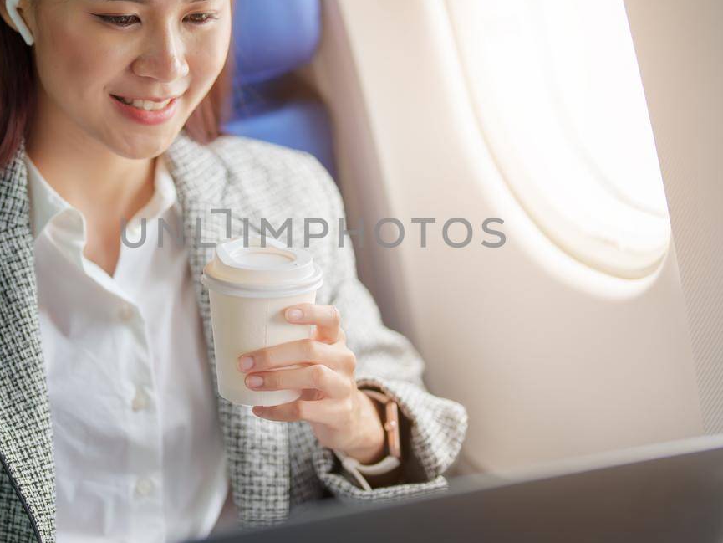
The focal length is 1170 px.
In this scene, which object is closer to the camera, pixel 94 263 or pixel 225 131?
pixel 94 263

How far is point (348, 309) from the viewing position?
5.54 feet

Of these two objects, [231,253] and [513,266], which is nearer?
[231,253]

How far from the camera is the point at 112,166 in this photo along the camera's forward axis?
1.52 metres

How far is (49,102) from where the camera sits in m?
1.49

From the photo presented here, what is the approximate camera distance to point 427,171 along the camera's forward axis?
1.90 meters

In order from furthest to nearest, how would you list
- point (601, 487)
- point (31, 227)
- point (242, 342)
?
point (31, 227) → point (242, 342) → point (601, 487)

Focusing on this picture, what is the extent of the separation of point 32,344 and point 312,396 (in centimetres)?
34

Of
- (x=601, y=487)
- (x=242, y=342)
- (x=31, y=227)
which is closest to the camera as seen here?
(x=601, y=487)

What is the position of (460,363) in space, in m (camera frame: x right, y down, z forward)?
(0.16, 0.15, 1.91)

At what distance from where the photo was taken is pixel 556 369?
1.71 meters

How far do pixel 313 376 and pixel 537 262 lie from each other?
1.79ft

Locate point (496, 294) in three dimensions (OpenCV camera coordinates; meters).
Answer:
(0.21, 0.04, 1.81)

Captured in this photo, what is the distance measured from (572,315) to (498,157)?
314 millimetres

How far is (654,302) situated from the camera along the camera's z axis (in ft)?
4.88

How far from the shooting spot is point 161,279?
61.5 inches

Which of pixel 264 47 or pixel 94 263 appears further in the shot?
pixel 264 47

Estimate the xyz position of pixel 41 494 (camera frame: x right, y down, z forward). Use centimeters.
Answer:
(-38, 26, 137)

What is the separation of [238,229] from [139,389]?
273mm

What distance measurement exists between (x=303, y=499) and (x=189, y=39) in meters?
0.65

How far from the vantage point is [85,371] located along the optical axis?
1455 millimetres

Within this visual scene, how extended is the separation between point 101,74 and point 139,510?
0.55 metres

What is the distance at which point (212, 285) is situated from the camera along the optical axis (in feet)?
3.91
